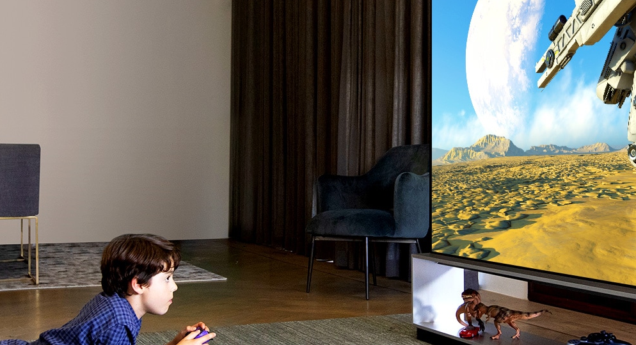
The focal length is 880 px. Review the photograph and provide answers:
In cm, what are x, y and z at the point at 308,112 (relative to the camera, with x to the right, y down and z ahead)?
(-6, -40, 598)

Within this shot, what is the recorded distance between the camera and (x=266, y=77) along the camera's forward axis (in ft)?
22.4

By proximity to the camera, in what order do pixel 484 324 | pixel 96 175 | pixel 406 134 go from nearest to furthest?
pixel 484 324 → pixel 406 134 → pixel 96 175

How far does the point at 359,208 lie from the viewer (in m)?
4.55

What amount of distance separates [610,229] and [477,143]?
0.67 m

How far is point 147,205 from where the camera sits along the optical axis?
23.9 feet

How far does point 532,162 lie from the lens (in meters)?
2.69

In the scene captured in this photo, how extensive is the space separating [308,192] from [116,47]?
2301 mm

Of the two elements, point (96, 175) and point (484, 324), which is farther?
point (96, 175)

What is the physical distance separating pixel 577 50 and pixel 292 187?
3922mm

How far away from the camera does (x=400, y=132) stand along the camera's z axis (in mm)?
4693

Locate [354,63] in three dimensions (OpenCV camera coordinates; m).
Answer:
(0.22, -0.66, 5.31)

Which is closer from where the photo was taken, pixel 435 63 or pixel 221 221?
pixel 435 63

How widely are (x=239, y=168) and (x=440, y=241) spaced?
14.2ft

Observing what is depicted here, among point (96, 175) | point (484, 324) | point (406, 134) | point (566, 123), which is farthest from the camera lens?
point (96, 175)

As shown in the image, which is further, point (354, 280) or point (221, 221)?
point (221, 221)

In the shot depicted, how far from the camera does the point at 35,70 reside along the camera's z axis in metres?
6.94

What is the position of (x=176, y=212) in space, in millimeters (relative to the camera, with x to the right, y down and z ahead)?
(-1184, 335, 7388)

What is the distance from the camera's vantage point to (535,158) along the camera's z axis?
8.80 feet

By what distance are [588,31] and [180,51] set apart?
5342 mm

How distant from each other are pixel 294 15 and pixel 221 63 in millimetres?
1404

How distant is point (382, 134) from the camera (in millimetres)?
4888

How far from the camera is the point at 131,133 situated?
7.22 meters
